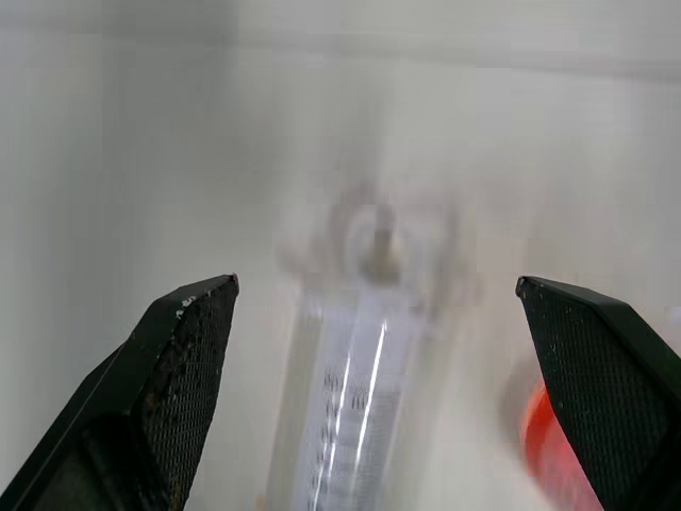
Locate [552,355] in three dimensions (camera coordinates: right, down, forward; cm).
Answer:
(4.4, 2.1, 8.7)

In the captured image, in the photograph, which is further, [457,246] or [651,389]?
[457,246]

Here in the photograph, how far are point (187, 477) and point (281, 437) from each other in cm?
11.4

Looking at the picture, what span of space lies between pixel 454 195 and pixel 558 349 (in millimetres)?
104

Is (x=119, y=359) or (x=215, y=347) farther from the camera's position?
(x=215, y=347)

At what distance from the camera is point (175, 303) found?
74mm

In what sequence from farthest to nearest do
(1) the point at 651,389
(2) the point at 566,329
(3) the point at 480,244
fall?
(3) the point at 480,244 → (2) the point at 566,329 → (1) the point at 651,389

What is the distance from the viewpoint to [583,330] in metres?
0.08

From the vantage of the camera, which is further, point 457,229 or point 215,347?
point 457,229

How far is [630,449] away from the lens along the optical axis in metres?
0.07

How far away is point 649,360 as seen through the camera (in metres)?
0.06

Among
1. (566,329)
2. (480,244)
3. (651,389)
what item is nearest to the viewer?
(651,389)

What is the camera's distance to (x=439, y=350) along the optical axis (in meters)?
0.18

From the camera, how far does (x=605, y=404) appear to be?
2.76 inches

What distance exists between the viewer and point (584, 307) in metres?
0.08

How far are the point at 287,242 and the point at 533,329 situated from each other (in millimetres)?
111

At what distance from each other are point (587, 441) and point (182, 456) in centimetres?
7.1

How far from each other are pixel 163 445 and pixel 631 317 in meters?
0.08

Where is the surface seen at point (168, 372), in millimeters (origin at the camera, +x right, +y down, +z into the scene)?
(-26, 18, 64)

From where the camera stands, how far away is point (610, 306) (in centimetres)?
7.4

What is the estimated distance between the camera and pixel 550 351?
3.47 inches

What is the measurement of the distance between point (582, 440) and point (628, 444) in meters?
0.01

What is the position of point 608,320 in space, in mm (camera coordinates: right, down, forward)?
(45, 11, 71)
